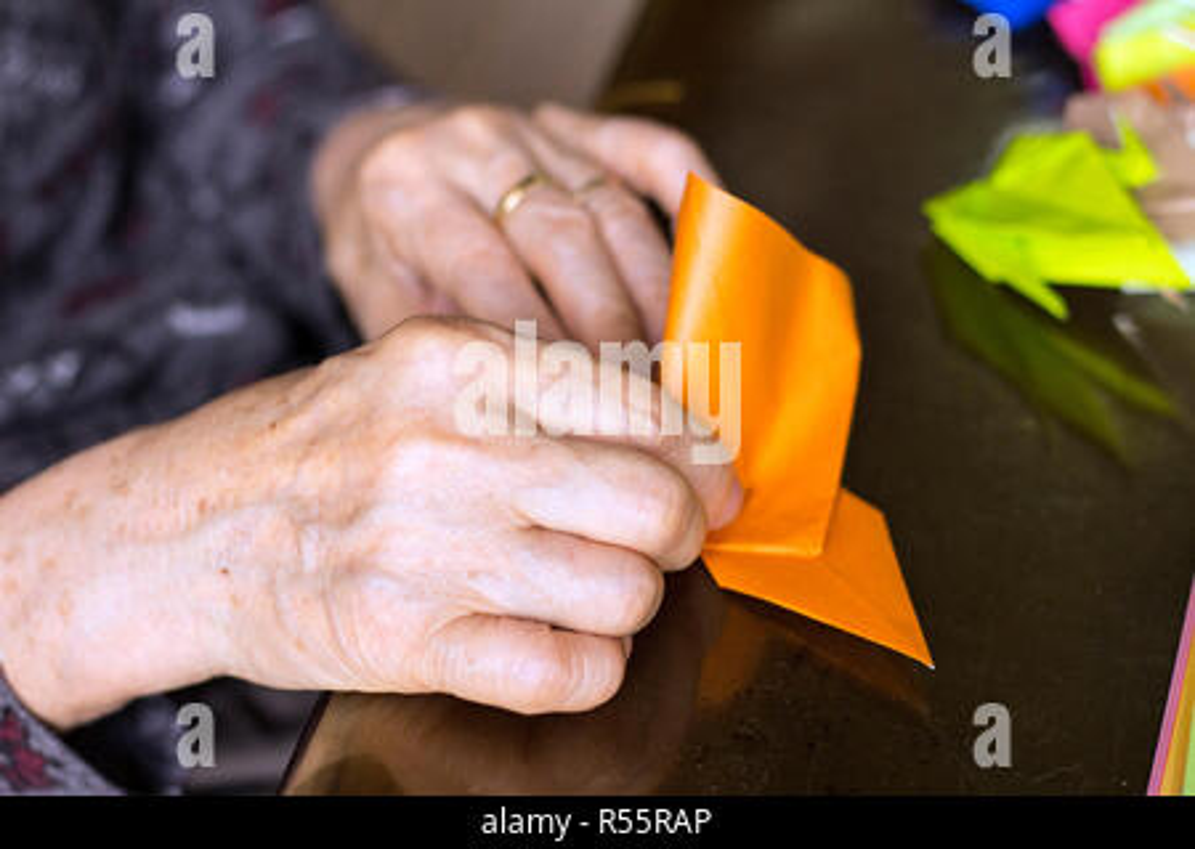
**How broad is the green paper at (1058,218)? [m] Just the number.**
0.062

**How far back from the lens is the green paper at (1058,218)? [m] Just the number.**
0.507

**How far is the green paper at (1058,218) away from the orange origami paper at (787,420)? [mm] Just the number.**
109

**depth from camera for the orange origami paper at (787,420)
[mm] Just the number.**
454

